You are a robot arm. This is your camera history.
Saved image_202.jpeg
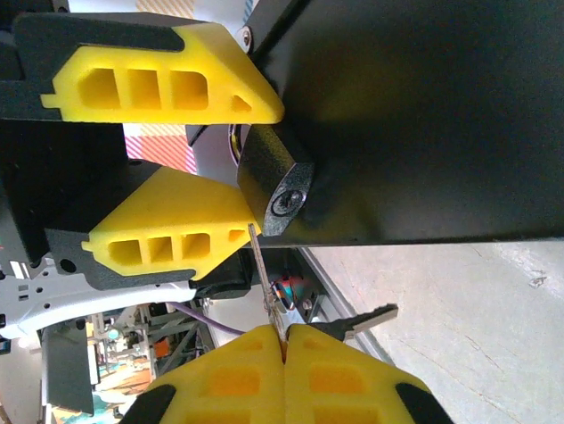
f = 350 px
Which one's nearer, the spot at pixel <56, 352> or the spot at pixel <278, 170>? spot at pixel <278, 170>
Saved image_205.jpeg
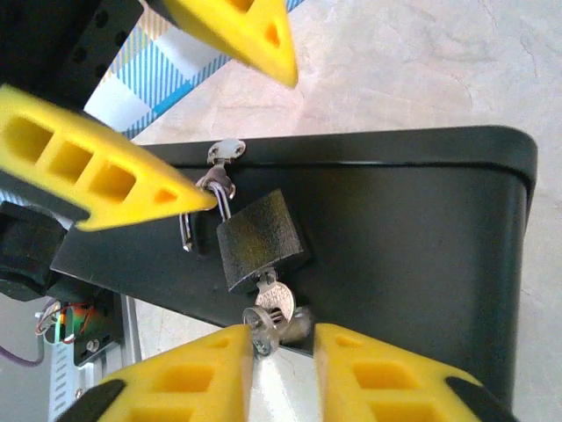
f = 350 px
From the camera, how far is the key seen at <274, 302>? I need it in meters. 0.113
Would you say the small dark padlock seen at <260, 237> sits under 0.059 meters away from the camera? no
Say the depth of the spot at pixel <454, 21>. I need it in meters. 0.377
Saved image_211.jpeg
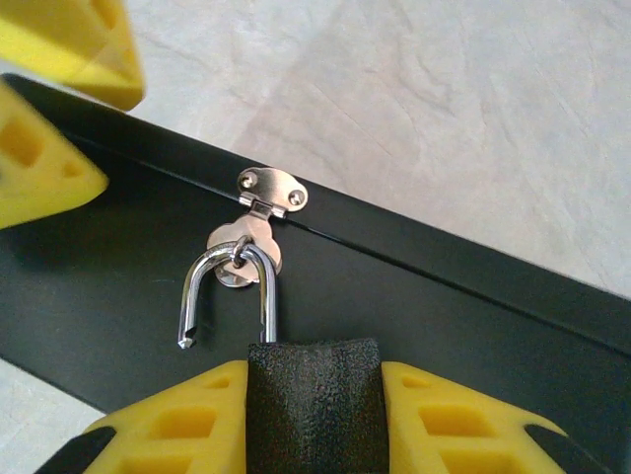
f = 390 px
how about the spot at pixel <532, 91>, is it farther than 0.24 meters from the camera yes
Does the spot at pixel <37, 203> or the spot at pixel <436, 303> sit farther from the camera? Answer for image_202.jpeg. spot at pixel <436, 303>
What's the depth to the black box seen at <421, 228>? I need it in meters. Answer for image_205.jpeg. 0.109
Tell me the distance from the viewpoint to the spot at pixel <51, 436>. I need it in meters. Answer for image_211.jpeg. 0.266
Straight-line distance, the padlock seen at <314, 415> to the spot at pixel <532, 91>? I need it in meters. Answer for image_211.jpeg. 0.364
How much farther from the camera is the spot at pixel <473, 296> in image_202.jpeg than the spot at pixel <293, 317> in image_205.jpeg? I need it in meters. 0.148
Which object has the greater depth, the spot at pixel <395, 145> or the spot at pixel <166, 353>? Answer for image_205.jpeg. spot at pixel <395, 145>
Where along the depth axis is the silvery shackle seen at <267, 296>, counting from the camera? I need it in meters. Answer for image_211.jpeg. 0.107
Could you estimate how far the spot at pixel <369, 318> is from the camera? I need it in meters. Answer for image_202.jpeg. 0.109
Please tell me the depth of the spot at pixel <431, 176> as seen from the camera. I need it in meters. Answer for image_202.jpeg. 0.068
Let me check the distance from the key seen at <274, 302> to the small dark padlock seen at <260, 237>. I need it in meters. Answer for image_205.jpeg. 0.023
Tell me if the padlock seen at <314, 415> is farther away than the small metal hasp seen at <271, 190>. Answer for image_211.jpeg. no
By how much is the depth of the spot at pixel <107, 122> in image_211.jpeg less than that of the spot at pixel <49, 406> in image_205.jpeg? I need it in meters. 0.269
